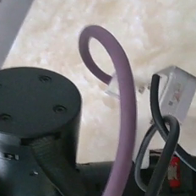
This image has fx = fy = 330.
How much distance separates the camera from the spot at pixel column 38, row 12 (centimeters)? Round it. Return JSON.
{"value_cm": 66}
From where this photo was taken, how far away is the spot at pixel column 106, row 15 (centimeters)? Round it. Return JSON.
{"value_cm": 52}
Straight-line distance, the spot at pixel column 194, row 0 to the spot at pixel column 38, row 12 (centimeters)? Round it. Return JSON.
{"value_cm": 34}
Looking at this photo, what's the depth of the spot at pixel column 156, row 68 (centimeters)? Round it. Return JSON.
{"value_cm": 41}
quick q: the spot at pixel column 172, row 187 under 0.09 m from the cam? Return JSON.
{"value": false}
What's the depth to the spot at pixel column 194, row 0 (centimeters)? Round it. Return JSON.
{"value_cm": 41}
